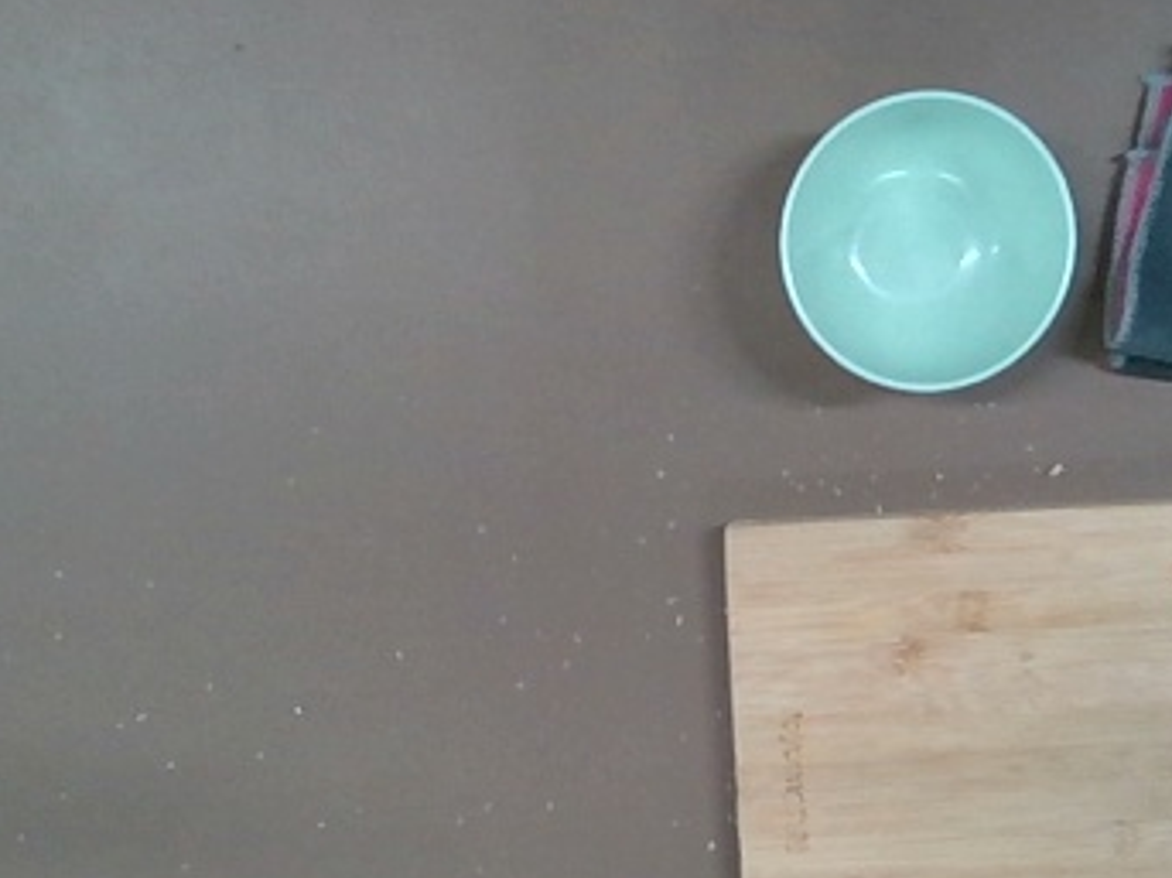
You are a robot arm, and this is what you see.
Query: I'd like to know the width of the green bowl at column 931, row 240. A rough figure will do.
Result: 0.12m wide.
